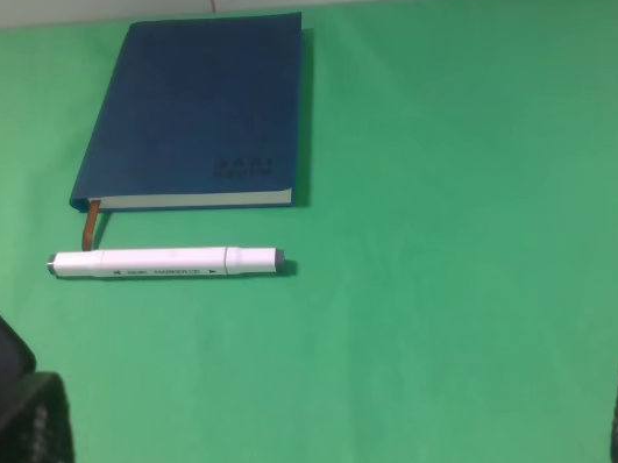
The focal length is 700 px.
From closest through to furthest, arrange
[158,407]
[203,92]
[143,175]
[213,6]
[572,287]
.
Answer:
1. [158,407]
2. [572,287]
3. [143,175]
4. [203,92]
5. [213,6]

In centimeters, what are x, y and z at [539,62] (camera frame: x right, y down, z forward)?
(19.0, -14.0, 58.0)

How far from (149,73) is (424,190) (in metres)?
0.254

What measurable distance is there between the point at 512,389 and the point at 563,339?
0.046 metres

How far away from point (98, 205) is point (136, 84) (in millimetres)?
130

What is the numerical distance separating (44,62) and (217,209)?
26.0 cm

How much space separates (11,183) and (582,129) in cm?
42.8

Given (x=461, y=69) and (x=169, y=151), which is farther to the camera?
(x=461, y=69)

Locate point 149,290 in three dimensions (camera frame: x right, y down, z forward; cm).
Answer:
(-10.3, 3.8, 45.4)

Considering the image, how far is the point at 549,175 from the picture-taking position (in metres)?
0.494

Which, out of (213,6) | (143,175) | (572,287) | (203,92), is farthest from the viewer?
(213,6)

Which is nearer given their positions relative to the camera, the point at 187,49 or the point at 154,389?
the point at 154,389

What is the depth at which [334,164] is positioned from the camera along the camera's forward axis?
0.519m

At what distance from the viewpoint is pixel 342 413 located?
0.387 m

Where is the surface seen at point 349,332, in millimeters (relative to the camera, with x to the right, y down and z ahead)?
(24, 60, 421)

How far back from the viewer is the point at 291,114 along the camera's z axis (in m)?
0.533

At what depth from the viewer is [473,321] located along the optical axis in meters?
0.419

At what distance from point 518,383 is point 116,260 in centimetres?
25.5

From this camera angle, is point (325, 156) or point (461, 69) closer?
point (325, 156)

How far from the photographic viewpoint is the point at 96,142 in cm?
53.1

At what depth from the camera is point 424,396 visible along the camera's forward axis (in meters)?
0.390

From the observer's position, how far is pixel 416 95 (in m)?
0.564

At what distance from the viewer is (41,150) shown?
1.819 feet
